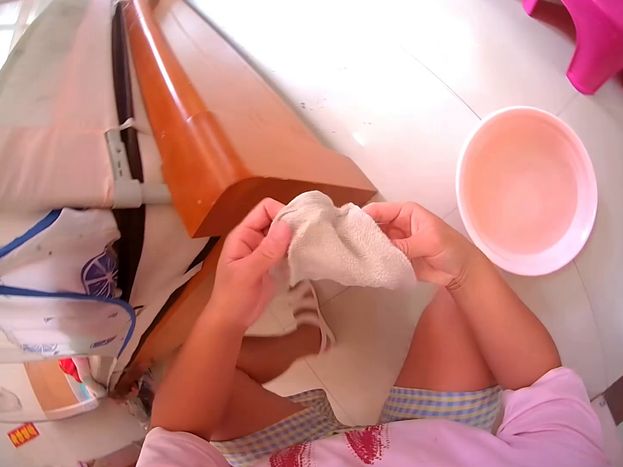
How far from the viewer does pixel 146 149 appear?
0.965ft

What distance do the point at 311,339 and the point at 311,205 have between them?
518mm

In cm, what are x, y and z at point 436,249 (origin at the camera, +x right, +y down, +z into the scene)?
(10.8, 1.4, 21.2)

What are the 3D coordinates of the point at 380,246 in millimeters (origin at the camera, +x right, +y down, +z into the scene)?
(56, 11, 212)

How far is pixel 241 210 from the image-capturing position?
254 millimetres

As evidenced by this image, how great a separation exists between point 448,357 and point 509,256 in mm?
278

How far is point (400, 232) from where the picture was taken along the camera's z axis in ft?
0.83

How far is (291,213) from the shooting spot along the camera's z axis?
0.21 m

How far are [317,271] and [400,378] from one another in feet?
0.98

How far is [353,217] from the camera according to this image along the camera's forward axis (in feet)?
0.73

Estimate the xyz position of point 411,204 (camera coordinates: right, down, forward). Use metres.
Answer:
(0.094, -0.027, 0.238)

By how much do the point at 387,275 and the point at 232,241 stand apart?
0.13 metres

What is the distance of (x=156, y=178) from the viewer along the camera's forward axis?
0.930 ft

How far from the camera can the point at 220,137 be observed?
10.69 inches

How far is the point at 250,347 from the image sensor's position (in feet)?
1.50

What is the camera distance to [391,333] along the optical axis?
0.75 metres
